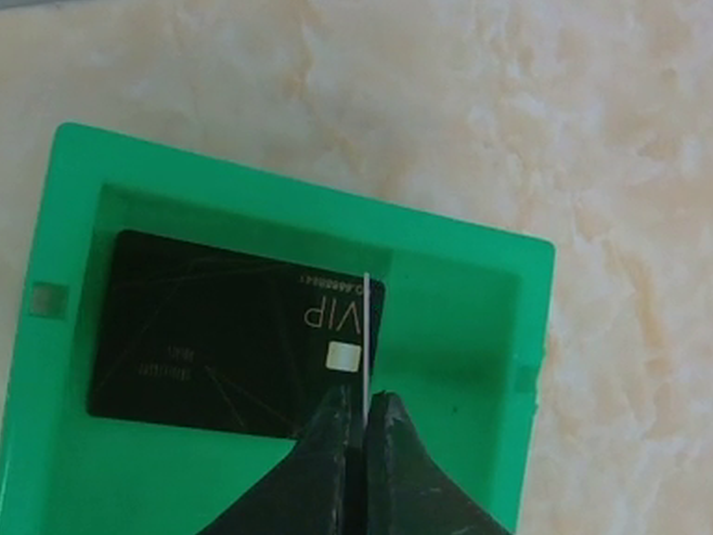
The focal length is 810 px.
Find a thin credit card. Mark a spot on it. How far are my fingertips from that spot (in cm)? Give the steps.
Where the fingertips would meet: pixel (362, 413), depth ≈ 14.9 cm
Thin credit card: pixel (231, 327), depth ≈ 23.8 cm
Forward = object depth - fingertip depth = 23.8 - 14.9 = 8.9 cm
Right of the fingertips ≈ -3.9 cm
Down from the fingertips ≈ -1.4 cm
Total distance = √(forward² + right² + down²) = √(8.9² + (-3.9)² + (-1.4)²) = 9.8 cm
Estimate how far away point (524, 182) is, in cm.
29.2
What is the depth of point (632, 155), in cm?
31.3
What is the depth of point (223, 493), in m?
0.244
